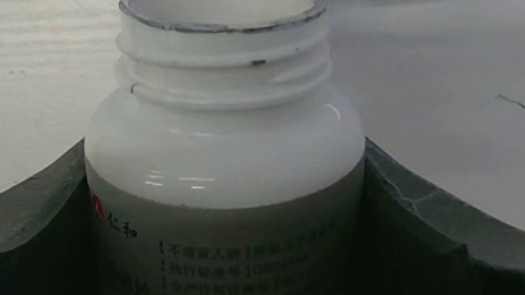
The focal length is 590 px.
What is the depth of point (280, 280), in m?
0.091
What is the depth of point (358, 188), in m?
0.102
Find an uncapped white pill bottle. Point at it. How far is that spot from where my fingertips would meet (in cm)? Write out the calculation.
Where the fingertips would meet: at (229, 131), depth: about 14.9 cm
Uncapped white pill bottle: at (226, 199), depth: about 8.5 cm
Forward = object depth - fingertip depth = 8.5 - 14.9 = -6.4 cm
Right of the fingertips: about 0.0 cm
Down from the fingertips: about 0.3 cm
Distance = sqrt(forward^2 + right^2 + down^2) = sqrt((-6.4)^2 + 0.0^2 + 0.3^2) = 6.4 cm
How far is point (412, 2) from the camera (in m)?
0.177
